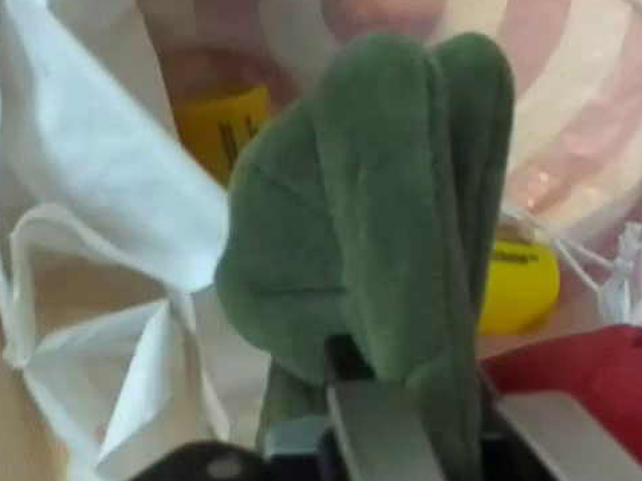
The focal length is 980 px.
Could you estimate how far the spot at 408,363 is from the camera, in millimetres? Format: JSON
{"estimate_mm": 138}
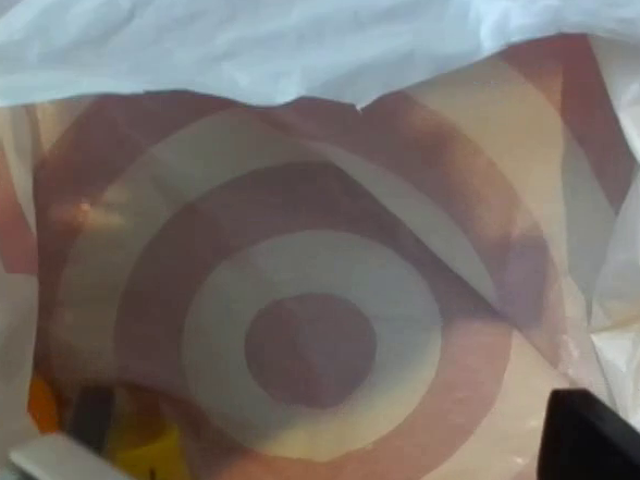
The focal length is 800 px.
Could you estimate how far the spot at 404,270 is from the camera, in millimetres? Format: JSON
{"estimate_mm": 265}
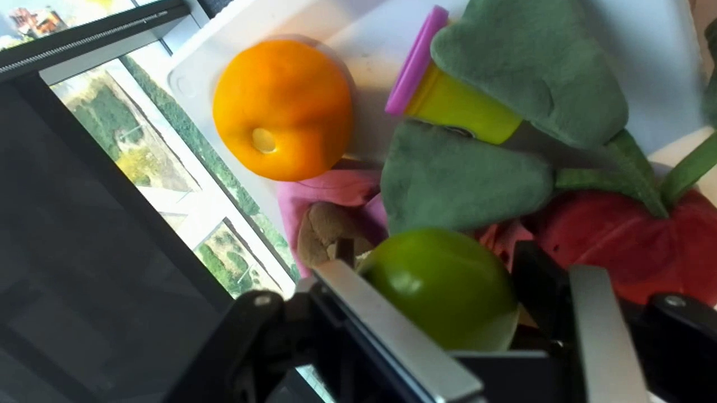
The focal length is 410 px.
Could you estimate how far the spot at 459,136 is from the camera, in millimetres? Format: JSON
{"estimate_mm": 192}
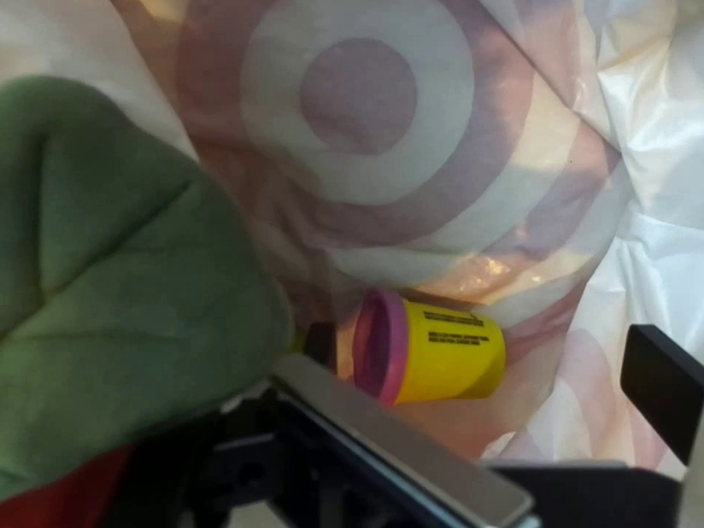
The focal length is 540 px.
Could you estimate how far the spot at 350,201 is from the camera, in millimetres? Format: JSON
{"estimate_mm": 221}
